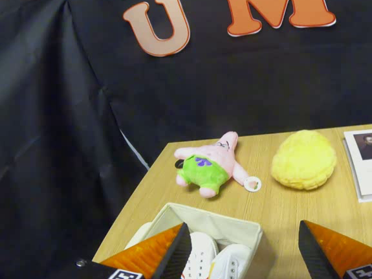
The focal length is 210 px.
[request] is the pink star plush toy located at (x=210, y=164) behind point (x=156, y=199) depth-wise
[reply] Nope.
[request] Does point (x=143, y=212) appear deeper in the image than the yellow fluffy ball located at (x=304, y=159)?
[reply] Yep.
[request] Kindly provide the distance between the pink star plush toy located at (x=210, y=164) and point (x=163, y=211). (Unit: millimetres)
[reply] Roughly 204 millimetres in a straight line.
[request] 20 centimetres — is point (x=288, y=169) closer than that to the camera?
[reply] Nope.
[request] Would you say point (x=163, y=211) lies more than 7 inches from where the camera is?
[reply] Yep.
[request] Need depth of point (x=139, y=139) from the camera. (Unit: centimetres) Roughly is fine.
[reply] 116 centimetres or so.
